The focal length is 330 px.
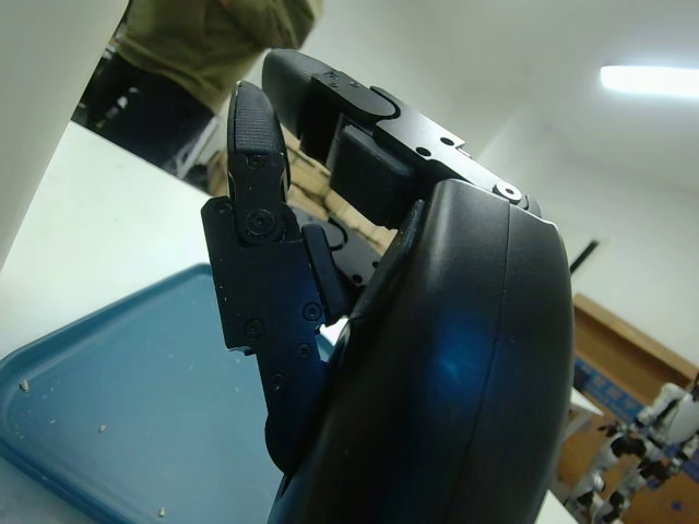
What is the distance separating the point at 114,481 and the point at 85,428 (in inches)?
1.14

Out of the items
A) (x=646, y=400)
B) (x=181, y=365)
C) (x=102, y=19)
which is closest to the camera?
(x=102, y=19)

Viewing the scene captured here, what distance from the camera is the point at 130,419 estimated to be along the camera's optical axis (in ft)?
0.547

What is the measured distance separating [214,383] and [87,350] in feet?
0.251

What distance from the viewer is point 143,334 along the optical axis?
21.9 centimetres

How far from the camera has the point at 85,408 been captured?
157mm

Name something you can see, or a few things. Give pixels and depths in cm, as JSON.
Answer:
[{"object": "tray", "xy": [97, 415], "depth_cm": 15.8}]

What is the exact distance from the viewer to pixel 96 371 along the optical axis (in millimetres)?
177

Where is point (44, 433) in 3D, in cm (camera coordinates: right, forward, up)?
(-12.6, 13.6, -7.5)

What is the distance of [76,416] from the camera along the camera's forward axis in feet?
0.496

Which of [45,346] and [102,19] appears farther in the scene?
[45,346]

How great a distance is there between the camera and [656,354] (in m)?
2.445

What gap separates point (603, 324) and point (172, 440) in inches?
136.36

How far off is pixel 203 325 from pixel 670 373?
3.397 m

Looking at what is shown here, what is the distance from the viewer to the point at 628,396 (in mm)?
2435

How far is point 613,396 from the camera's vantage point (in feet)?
8.154

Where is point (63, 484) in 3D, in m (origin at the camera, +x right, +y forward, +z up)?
(-0.107, 0.123, -0.088)

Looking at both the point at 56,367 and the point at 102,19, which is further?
the point at 56,367
